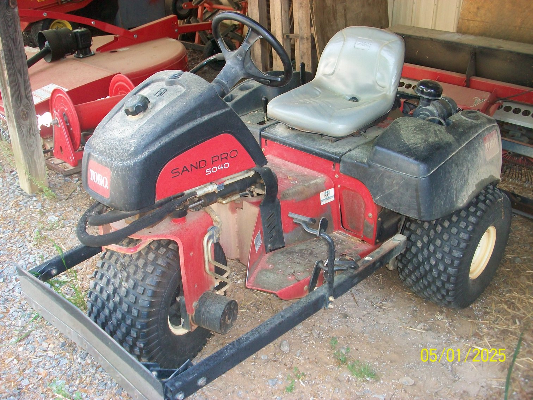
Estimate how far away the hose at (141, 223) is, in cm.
165.6
